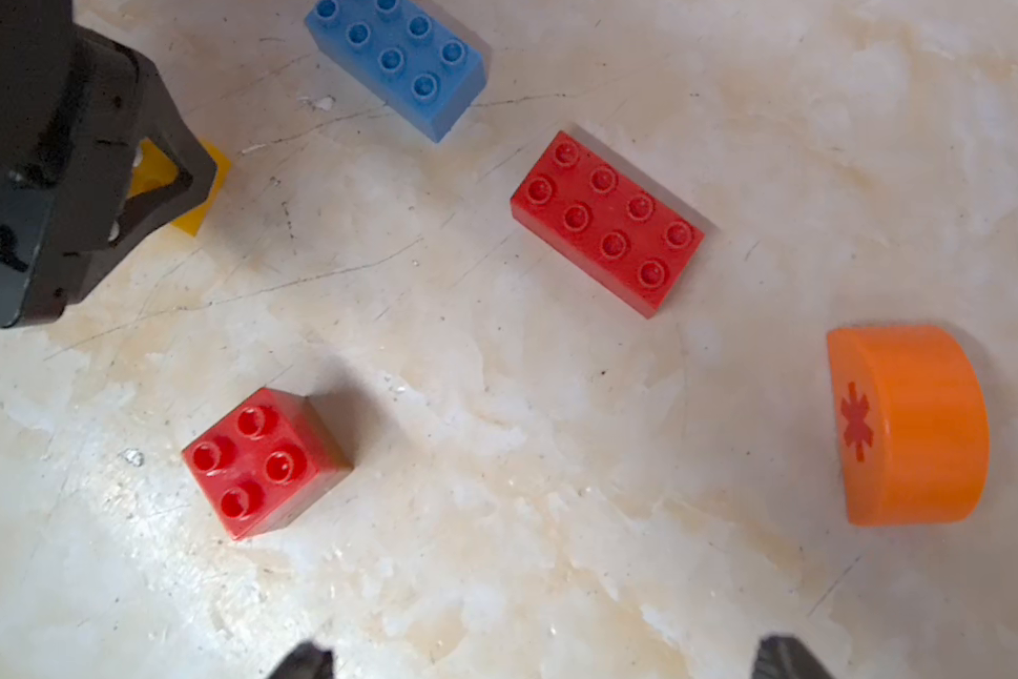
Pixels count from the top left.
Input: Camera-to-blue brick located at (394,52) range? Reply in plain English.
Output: The camera is 26.4 cm from the blue brick located at (394,52).
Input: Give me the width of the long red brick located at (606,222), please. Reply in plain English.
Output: It's about 3.6 cm across.
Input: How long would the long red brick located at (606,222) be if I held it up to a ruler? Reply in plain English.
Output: It's about 6.5 cm long.
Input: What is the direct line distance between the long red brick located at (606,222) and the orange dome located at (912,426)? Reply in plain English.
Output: My estimate is 11.7 cm.
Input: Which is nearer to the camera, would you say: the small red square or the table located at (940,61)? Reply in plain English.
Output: Looks like the small red square.
